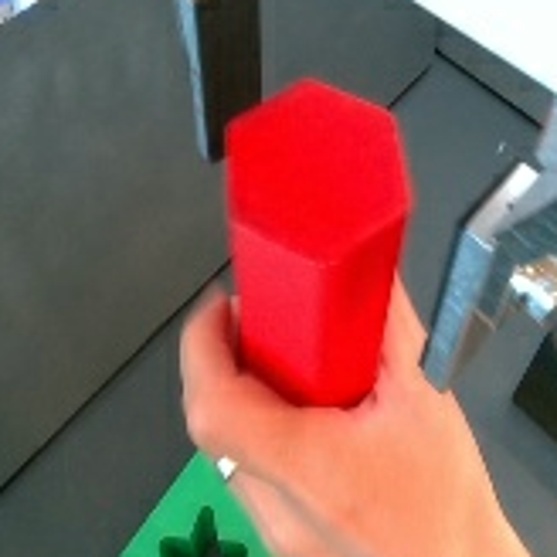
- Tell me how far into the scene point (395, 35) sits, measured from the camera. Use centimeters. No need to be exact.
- approximately 59 cm
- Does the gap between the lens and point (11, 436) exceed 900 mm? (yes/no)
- no
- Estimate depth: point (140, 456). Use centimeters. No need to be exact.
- approximately 41 cm
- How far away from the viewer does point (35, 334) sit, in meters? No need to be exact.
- approximately 0.39 m
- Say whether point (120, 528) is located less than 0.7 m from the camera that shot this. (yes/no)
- yes
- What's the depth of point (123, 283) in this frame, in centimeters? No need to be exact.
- approximately 44 cm
